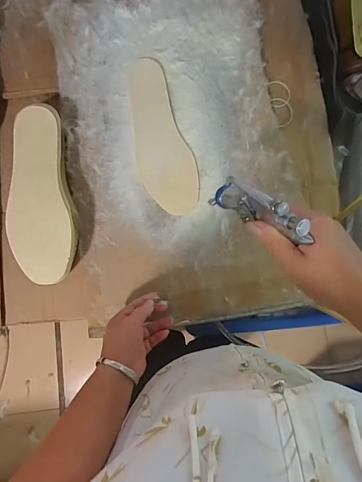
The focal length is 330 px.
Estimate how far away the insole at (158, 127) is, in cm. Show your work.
Endpoints: (131, 63), (185, 215)
Physical span ~ 26.7 cm
Span in the image = sqrt((185 - 131)**2 + (215 - 63)**2) = 161 px
Distance = focal length * physical span / span in the image = 330 * 26.7 / 161 = 54.7 cm
